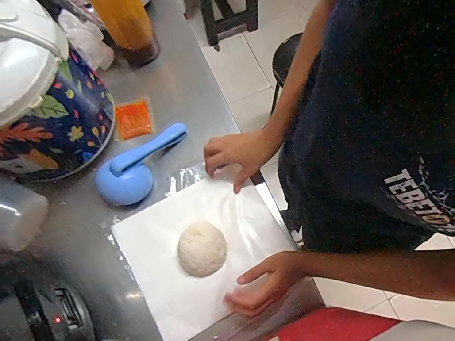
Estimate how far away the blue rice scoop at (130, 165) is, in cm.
54.1
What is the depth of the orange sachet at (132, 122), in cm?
59.6
